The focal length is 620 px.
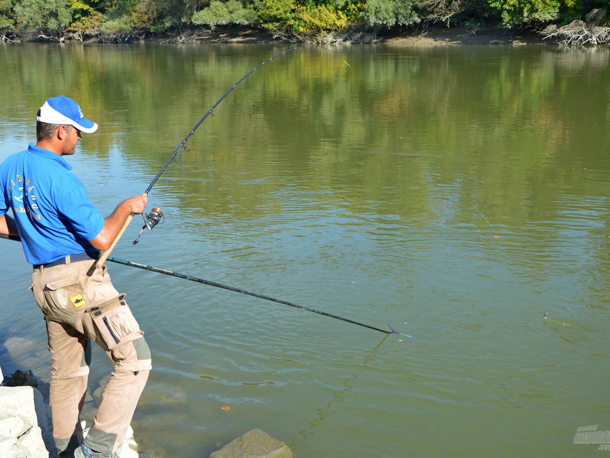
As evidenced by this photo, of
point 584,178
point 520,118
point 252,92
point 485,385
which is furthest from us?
point 252,92

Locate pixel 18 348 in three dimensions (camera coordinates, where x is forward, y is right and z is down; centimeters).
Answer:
(483, -223, 93)

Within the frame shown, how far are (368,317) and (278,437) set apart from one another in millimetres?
1554

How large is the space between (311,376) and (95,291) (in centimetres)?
186

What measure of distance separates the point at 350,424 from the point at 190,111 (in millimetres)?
12533

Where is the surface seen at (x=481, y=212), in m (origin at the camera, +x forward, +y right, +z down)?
(7.42, 2.12, -0.20)

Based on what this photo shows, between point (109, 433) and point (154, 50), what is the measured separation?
1769 inches

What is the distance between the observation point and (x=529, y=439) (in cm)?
369

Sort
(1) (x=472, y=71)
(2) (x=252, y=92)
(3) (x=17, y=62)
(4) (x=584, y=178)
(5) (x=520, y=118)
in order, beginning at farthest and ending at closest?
(3) (x=17, y=62) > (1) (x=472, y=71) > (2) (x=252, y=92) > (5) (x=520, y=118) > (4) (x=584, y=178)

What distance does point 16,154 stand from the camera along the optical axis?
2994 mm

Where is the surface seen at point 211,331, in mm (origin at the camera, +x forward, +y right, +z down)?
(4962, -752, 818)

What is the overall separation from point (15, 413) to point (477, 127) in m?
10.8

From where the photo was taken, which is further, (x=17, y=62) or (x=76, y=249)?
(x=17, y=62)

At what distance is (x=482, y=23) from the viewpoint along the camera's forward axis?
39737 millimetres

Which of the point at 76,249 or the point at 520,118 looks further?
the point at 520,118

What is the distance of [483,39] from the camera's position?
38.1 m

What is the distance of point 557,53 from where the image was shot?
2953cm

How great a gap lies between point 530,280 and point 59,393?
4.12 m

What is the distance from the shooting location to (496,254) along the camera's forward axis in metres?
6.19

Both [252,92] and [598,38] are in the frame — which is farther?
[598,38]

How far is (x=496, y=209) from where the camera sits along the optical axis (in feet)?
24.6

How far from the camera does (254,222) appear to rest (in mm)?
7289

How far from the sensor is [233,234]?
6923 mm
